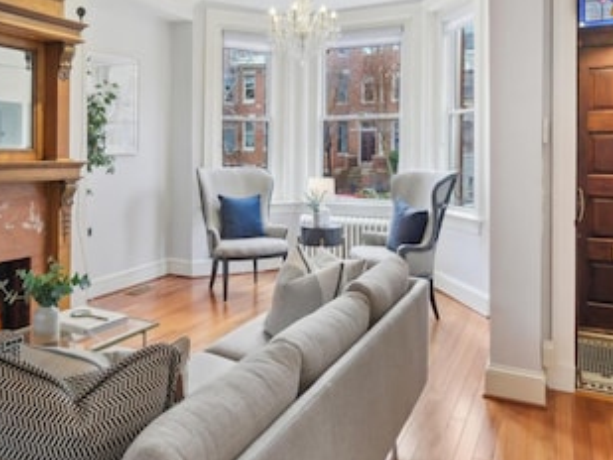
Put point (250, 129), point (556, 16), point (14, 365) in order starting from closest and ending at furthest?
point (14, 365)
point (556, 16)
point (250, 129)

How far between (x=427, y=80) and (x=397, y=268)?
11.1 ft

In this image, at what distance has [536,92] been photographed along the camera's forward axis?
3.05 meters

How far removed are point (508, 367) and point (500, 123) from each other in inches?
51.5

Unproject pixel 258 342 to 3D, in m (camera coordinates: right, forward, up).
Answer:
(-0.24, 2.80, -0.52)

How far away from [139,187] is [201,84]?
4.10 ft

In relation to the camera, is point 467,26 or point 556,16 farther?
point 467,26

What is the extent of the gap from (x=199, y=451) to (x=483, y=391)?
2.52 meters

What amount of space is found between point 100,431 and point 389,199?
508 centimetres

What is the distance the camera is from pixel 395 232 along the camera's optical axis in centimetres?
488

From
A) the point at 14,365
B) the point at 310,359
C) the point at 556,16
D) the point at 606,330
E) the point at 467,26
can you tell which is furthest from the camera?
the point at 467,26

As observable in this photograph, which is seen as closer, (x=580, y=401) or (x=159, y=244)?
(x=580, y=401)

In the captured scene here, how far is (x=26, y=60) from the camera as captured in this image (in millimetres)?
3323

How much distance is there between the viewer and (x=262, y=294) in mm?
5294

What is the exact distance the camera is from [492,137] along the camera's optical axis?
318cm

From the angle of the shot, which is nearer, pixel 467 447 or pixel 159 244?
pixel 467 447

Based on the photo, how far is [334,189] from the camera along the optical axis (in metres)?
6.21

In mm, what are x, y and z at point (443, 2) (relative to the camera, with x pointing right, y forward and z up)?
(1268, 5230, 2140)

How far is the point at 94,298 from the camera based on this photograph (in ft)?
16.2

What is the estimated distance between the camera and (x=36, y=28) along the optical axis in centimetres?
312

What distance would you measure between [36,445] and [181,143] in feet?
15.8

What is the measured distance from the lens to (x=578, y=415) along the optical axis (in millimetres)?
3148

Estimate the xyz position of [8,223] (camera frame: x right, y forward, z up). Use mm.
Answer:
(-1781, 3278, 47)
